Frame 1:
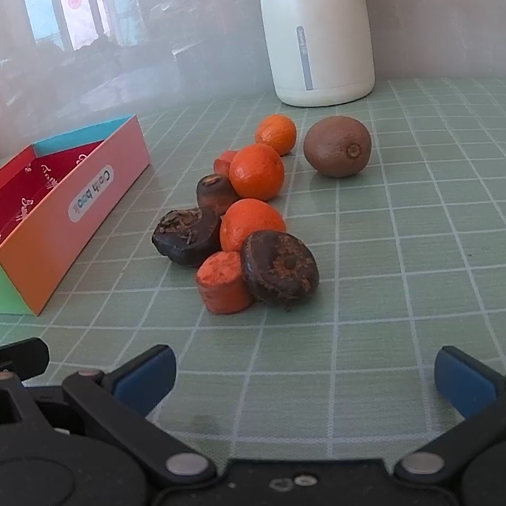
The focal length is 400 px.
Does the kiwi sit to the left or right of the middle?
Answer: right
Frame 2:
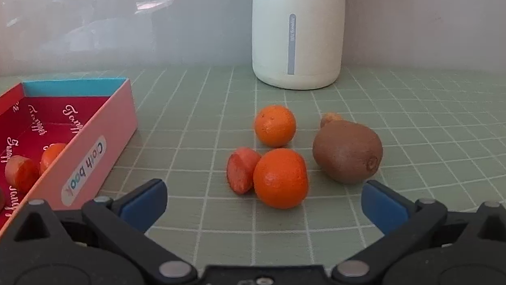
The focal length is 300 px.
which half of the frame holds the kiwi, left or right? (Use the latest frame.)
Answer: right
